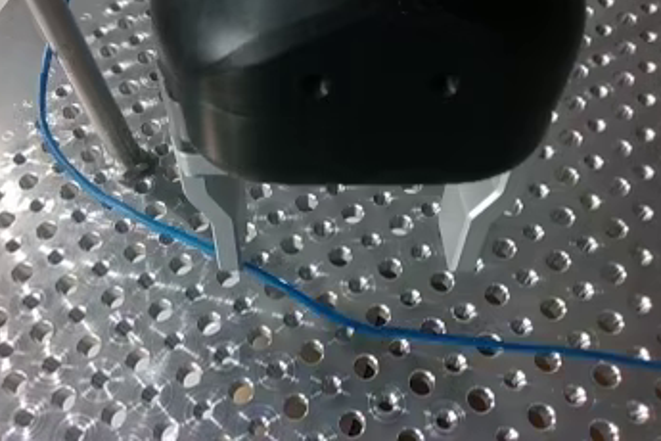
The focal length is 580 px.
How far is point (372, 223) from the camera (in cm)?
23.5
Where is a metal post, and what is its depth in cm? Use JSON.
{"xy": [45, 4], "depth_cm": 17.8}
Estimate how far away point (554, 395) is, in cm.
19.9
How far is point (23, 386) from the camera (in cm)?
21.1
